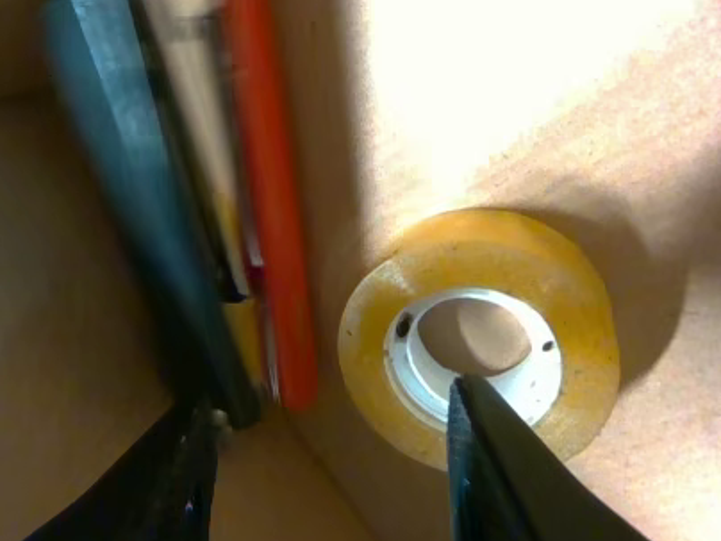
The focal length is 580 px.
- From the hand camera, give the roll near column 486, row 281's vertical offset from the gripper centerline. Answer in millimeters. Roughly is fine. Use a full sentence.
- The up/down offset of the roll near column 486, row 281 from the tool axis, in the gripper's frame, is 15 millimetres up.
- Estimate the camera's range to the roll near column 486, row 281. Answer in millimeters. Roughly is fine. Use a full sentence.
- The estimated depth of the roll near column 486, row 281 from the camera is 112 millimetres.
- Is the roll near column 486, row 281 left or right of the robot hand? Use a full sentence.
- In this image, the roll near column 486, row 281 sits on the gripper's right.
